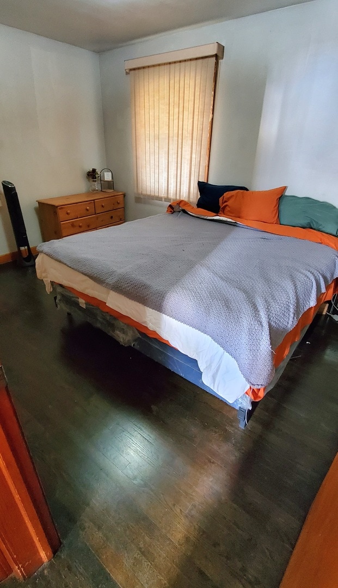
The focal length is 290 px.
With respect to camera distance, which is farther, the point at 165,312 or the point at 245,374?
the point at 165,312

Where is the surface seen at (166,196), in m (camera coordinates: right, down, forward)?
(-0.03, -1.19, 3.50)

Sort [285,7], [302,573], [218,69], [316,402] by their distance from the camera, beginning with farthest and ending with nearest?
1. [218,69]
2. [285,7]
3. [316,402]
4. [302,573]

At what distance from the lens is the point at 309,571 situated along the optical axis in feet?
2.30

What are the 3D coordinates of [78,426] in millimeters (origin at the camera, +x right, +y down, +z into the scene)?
(-459, 673, 1458)

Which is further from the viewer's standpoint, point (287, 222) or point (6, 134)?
point (6, 134)

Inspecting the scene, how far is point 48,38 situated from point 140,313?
131 inches

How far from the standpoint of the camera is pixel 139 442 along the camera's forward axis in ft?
4.54

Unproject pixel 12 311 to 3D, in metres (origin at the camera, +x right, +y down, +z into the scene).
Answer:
(-1.32, 0.15, 2.43)

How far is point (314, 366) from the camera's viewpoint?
6.19 feet

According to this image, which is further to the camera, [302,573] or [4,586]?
[4,586]

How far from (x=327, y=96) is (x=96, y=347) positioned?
2636 millimetres

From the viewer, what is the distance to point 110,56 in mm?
3395

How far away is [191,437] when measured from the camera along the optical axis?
1406 millimetres

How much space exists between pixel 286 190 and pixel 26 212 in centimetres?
288

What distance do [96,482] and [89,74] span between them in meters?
4.17

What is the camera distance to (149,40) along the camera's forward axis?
3.03 metres

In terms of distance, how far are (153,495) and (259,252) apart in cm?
149

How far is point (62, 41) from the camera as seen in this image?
3072 millimetres

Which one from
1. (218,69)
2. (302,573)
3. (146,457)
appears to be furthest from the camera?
(218,69)

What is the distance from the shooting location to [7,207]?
3.08m

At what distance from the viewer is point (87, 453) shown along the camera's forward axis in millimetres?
1329

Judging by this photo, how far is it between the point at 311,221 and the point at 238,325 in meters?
1.61
